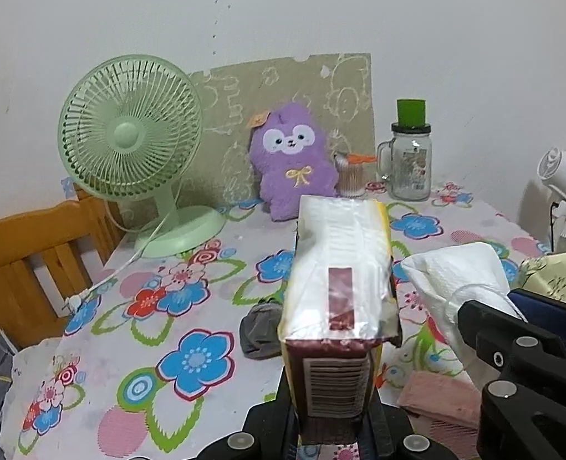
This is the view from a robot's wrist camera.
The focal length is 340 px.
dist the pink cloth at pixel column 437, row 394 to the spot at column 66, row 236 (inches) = 29.8
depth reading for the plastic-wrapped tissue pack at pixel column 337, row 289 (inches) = 2.6
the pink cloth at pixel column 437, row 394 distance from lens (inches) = 8.8
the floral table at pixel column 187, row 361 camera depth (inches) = 12.6
